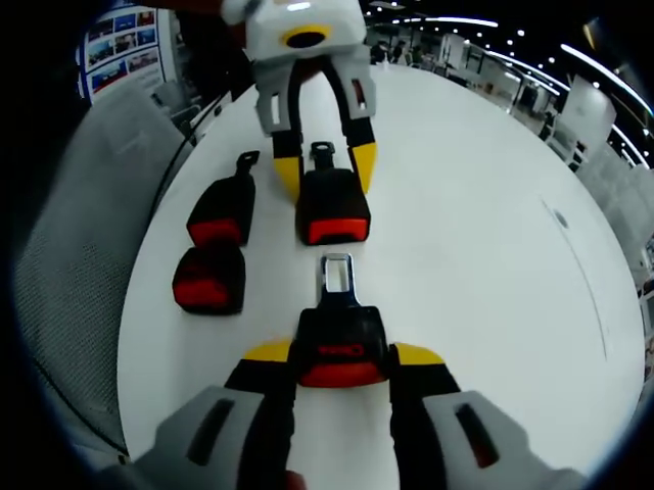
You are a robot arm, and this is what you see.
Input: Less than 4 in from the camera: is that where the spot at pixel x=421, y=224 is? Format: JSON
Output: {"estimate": false}
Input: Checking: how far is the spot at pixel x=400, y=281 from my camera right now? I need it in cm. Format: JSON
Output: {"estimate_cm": 15.8}
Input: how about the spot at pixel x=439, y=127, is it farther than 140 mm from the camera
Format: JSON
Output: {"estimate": true}
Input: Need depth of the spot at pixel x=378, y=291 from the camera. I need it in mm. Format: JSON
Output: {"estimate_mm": 153}
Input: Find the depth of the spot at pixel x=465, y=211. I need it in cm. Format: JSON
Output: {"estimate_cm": 20.4}
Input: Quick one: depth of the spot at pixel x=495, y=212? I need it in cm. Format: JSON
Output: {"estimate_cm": 20.8}
